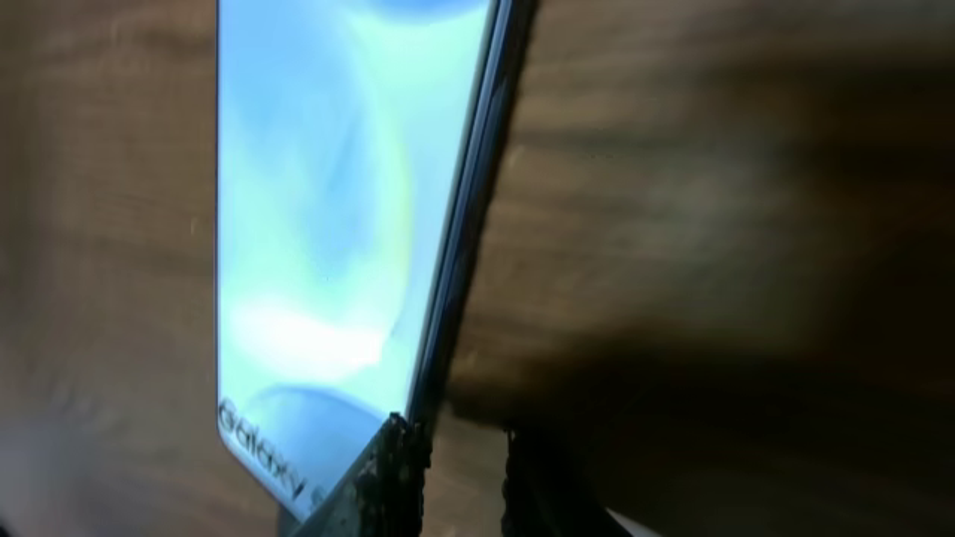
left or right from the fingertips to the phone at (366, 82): Left
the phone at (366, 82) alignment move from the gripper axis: Left: 0.8 inches and up: 2.6 inches
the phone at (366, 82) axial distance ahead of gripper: 0.9 inches
